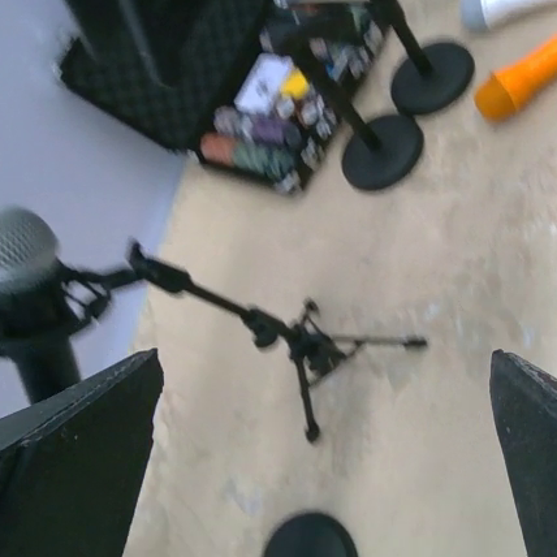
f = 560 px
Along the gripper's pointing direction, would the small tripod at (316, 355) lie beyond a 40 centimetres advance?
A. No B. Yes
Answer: A
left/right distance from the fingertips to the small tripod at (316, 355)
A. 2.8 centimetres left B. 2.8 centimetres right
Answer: A
